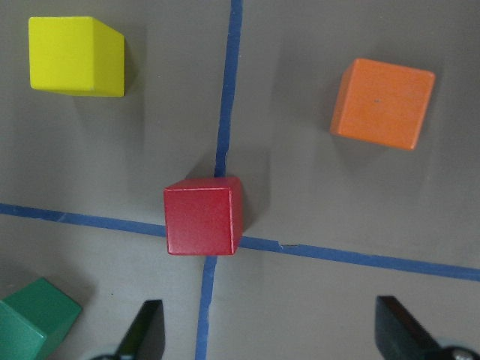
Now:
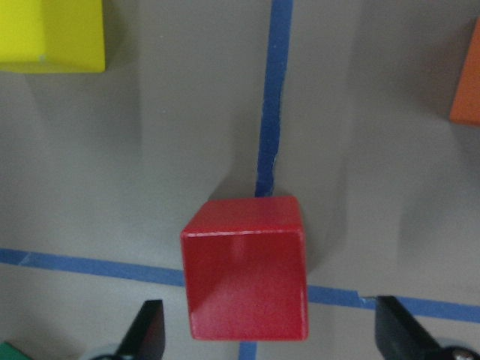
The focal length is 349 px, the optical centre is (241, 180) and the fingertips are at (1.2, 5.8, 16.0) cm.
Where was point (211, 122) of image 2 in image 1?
[188, 130]
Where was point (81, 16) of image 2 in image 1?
[112, 65]
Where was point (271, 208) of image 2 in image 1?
[221, 181]
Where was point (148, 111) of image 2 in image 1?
[149, 122]
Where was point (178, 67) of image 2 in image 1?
[168, 95]
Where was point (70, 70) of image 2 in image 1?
[101, 95]
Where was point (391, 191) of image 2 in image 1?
[297, 176]
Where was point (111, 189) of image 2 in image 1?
[123, 171]
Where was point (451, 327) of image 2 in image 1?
[338, 266]
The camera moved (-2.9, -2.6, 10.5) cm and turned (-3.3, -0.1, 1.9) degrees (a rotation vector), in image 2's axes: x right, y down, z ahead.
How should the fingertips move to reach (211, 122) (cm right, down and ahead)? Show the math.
Same point in image 1: (188, 130)
Lens distortion: small, but the point shifts too little to triangulate reliably
Estimated depth ≈ 17.7 cm
Right of the camera = (x − centre x) × depth / focal length = (211 − 241) × 17.7 / 349 = -1.5 cm
Down from the camera = (y − centre y) × depth / focal length = (122 − 180) × 17.7 / 349 = -2.9 cm
Offset = (right, down, depth) − fingertips = (-1.5, -2.9, 17.7) − (1.2, 5.8, 16.0) = (-2.7, -8.7, 1.7) cm
Would closing now pinch that exact spot? no
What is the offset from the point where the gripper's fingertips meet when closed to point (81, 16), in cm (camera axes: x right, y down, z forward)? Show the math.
Same point in image 1: (112, 65)
Lens distortion: small, but the point shifts too little to triangulate reliably
Estimated depth ≈ 15.3 cm
Right of the camera = (x − centre x) × depth / focal length = (81 − 241) × 15.3 / 349 = -7.0 cm
Down from the camera = (y − centre y) × depth / focal length = (16 − 180) × 15.3 / 349 = -7.2 cm
Offset = (right, down, depth) − fingertips = (-7.0, -7.2, 15.3) − (1.2, 5.8, 16.0) = (-8.2, -13.0, -0.7) cm
Would closing now pinch that exact spot? no
